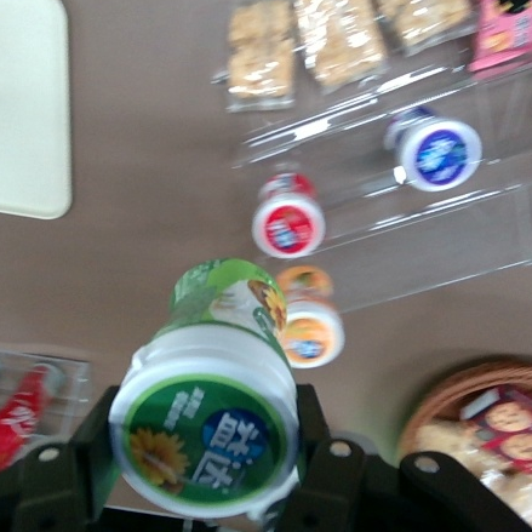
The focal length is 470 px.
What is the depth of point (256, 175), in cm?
54.8
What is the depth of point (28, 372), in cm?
67.9
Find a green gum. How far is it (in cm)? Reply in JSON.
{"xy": [211, 407], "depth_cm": 12.6}
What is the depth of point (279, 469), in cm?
13.0
